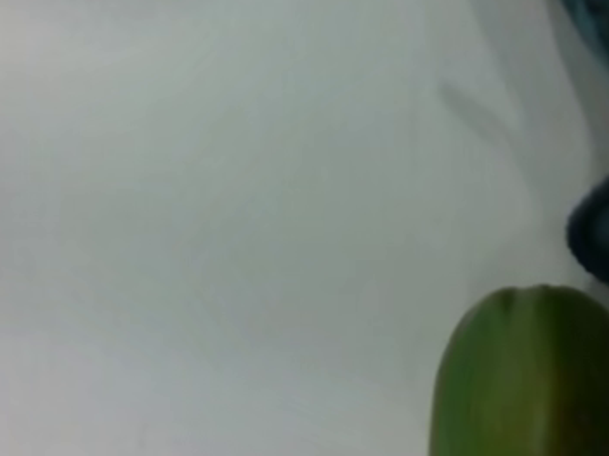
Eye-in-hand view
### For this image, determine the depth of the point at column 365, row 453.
It's roughly 20.3 cm from the lens.

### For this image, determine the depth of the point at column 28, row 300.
It's roughly 21.9 cm from the lens.

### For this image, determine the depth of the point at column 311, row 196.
It's roughly 21.8 cm from the lens.

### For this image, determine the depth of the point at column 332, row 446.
It's roughly 20.3 cm from the lens.

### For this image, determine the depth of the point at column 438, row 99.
It's roughly 22.1 cm from the lens.

